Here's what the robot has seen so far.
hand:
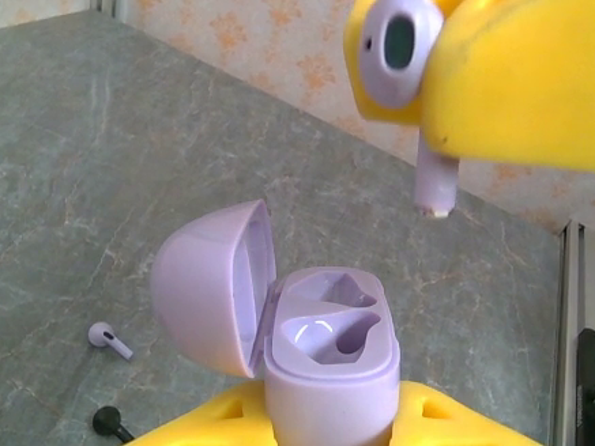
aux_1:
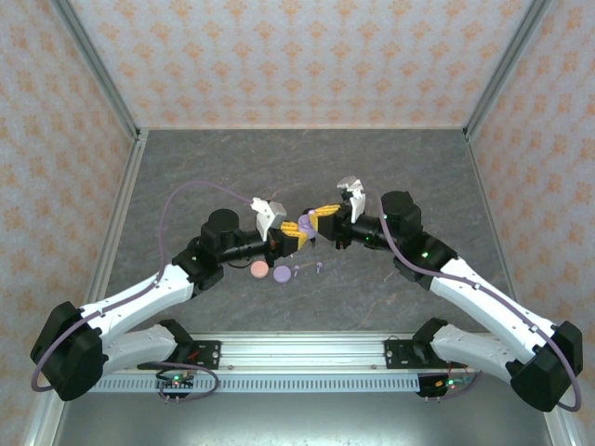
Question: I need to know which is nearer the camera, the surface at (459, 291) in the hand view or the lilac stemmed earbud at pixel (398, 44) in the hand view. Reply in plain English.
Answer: Should be the lilac stemmed earbud at pixel (398, 44) in the hand view.

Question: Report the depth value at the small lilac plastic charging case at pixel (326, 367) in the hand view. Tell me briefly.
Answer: 7 cm.

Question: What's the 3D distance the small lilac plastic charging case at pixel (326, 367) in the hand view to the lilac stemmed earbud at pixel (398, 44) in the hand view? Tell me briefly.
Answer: Looks like 4 cm.

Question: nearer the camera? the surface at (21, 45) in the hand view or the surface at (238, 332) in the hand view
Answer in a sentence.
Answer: That's the surface at (238, 332) in the hand view.

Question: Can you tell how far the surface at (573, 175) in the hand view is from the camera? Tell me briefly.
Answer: 64 cm.

